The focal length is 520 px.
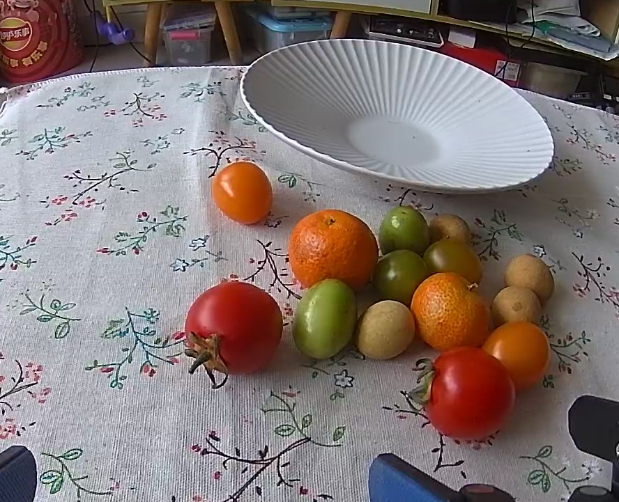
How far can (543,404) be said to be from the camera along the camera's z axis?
0.212m

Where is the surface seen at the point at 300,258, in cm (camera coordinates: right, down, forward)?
(-0.4, 0.3, 23.6)

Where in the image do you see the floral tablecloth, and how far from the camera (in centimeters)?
(93, 249), 25.9 centimeters

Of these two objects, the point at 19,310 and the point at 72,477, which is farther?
the point at 19,310

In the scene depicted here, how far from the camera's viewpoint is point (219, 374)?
20.9 centimetres

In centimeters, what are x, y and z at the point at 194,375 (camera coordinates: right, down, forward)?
(-4.7, 5.1, 20.7)

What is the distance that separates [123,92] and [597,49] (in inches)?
47.79

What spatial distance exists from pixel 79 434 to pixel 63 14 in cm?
127.3

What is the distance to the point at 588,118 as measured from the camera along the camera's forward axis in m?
0.459

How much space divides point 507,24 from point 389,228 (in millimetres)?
1124

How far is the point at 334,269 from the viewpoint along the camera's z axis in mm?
230

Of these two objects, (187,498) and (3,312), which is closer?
(187,498)

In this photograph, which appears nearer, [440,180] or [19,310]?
[19,310]

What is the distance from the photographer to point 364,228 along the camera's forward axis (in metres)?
0.237

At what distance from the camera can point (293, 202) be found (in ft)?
0.976

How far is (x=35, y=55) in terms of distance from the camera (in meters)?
1.118

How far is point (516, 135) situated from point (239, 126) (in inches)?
7.58

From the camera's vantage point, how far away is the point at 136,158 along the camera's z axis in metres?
0.325
